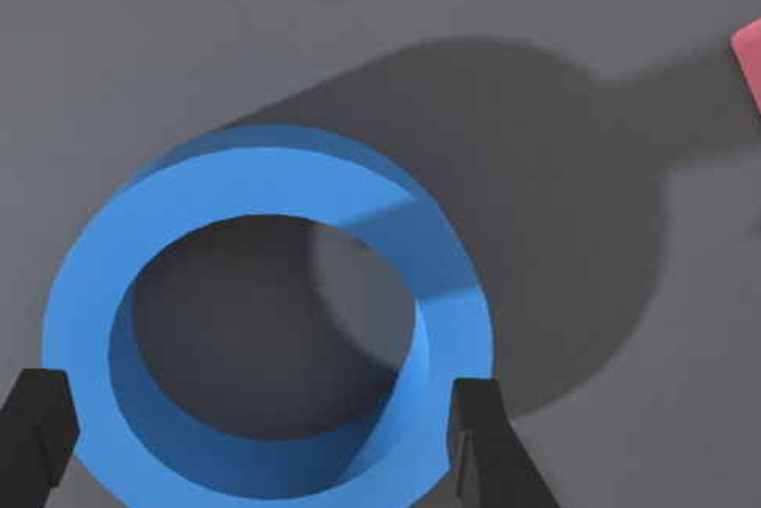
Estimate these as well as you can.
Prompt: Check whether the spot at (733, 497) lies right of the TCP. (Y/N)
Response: Y

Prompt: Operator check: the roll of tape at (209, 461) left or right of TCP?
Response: left

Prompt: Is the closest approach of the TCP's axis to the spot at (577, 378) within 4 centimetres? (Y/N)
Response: N

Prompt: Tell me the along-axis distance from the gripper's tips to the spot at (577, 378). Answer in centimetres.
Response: approx. 3.9 centimetres

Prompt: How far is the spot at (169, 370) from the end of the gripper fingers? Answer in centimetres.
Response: approx. 5.1 centimetres

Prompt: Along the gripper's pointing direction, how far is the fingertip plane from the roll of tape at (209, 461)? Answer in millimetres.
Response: approx. 17 millimetres

